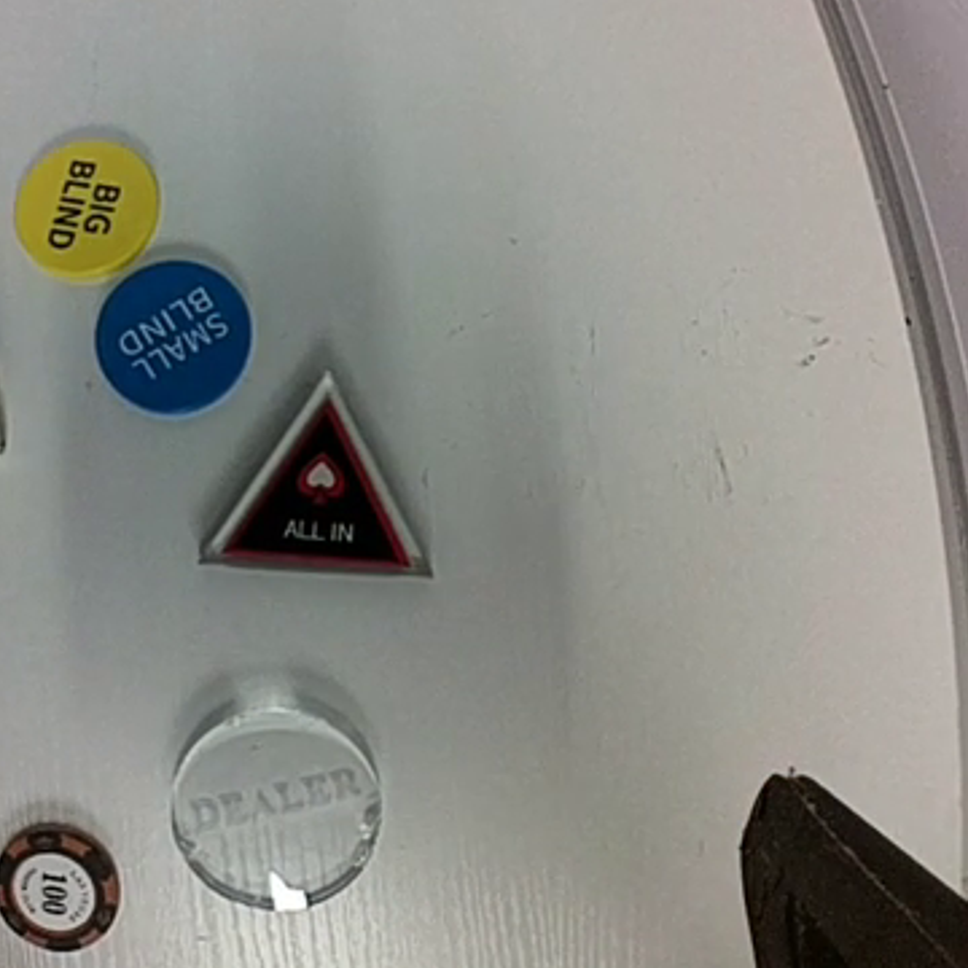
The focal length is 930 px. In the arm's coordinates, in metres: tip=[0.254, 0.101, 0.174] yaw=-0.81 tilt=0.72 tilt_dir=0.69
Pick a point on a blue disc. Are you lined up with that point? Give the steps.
Blue disc: at (173, 337)
Going straight down, the gripper lands at: (314, 710)
Offset right in the picture ≈ -0.043 m
Offset up in the picture ≈ 0.116 m
Picture right, in the arm's axes = (cos(yaw), sin(yaw)) = (cos(-0.81), sin(-0.81)) = (0.689, -0.724)
Picture up, in the arm's axes = (-sin(yaw), cos(yaw)) = (0.724, 0.689)
Move = offset right × picture right + offset up × picture up = -0.043 × (0.689, -0.724) + 0.116 × (0.724, 0.689) = (0.054, 0.111) m
Target = tip + move = (0.254, 0.101) + (0.054, 0.111) = (0.308, 0.212) m
Distance to move = √(0.054² + 0.111²) = 0.123 m
Lined up (within 0.02 m)? 0.123 ≥ 0.02, so no
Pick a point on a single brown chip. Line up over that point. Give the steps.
Single brown chip: at (57, 888)
Going straight down, the gripper lands at: (314, 710)
Offset right in the picture ≈ -0.080 m
Offset up in the picture ≈ -0.058 m
Picture right, in the arm's axes = (cos(yaw), sin(yaw)) = (cos(-0.81), sin(-0.81)) = (0.689, -0.724)
Picture up, in the arm's axes = (-sin(yaw), cos(yaw)) = (0.724, 0.689)
Move = offset right × picture right + offset up × picture up = -0.080 × (0.689, -0.724) + (-0.058) × (0.724, 0.689) = (-0.097, 0.018) m
Target = tip + move = (0.254, 0.101) + (-0.097, 0.018) = (0.157, 0.119) m
Distance to move = √((-0.097)² + 0.018²) = 0.099 m
Already lined up (within 0.02 m)? 0.099 ≥ 0.02, so no
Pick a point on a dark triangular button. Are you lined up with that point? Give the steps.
Dark triangular button: at (321, 490)
Going straight down, the gripper lands at: (314, 710)
Offset right in the picture ≈ 0.003 m
Offset up in the picture ≈ 0.067 m
Picture right, in the arm's axes = (cos(yaw), sin(yaw)) = (cos(-0.81), sin(-0.81)) = (0.689, -0.724)
Picture up, in the arm's axes = (-sin(yaw), cos(yaw)) = (0.724, 0.689)
Move = offset right × picture right + offset up × picture up = 0.003 × (0.689, -0.724) + 0.067 × (0.724, 0.689) = (0.051, 0.044) m
Target = tip + move = (0.254, 0.101) + (0.051, 0.044) = (0.305, 0.145) m
Distance to move = √(0.051² + 0.044²) = 0.067 m
Lined up (within 0.02 m)? 0.067 ≥ 0.02, so no
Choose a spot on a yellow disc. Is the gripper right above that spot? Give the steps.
Yellow disc: at (87, 211)
Going straight down, the gripper lands at: (314, 710)
Offset right in the picture ≈ -0.074 m
Offset up in the picture ≈ 0.160 m
Picture right, in the arm's axes = (cos(yaw), sin(yaw)) = (cos(-0.81), sin(-0.81)) = (0.689, -0.724)
Picture up, in the arm's axes = (-sin(yaw), cos(yaw)) = (0.724, 0.689)
Move = offset right × picture right + offset up × picture up = -0.074 × (0.689, -0.724) + 0.160 × (0.724, 0.689) = (0.065, 0.164) m
Target = tip + move = (0.254, 0.101) + (0.065, 0.164) = (0.319, 0.265) m
Distance to move = √(0.065² + 0.164²) = 0.176 m
Lined up (within 0.02 m)? 0.176 ≥ 0.02, so no
